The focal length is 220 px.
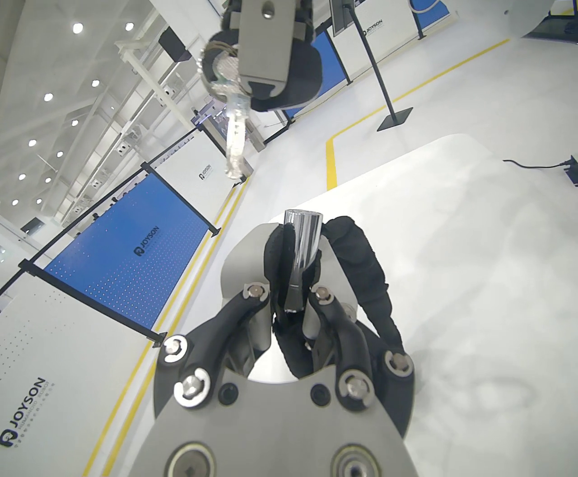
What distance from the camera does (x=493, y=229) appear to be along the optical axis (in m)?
0.303

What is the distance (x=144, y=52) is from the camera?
14.479 feet

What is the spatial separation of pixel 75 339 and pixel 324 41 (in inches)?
220.27

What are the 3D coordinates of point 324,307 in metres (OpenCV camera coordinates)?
(0.019, 0.025, 0.083)

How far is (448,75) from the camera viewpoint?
2.042m

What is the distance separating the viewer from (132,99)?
4834mm

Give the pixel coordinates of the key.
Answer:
(235, 134)

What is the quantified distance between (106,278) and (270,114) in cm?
444.5

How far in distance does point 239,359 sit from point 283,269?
0.140 feet

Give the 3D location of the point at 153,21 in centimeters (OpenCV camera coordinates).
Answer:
(-249.6, -448.1, 397.0)

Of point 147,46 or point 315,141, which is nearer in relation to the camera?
point 315,141

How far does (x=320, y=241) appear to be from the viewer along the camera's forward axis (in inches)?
4.65

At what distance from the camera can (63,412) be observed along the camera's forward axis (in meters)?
1.350

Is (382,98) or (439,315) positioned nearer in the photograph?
(439,315)

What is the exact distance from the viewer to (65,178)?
4854 mm

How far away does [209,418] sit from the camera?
5.5 centimetres

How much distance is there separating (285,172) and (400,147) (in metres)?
1.556

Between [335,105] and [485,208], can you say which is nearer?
[485,208]

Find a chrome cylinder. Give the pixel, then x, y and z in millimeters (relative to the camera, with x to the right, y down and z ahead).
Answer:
[304, 246], at (13, 2, 100)
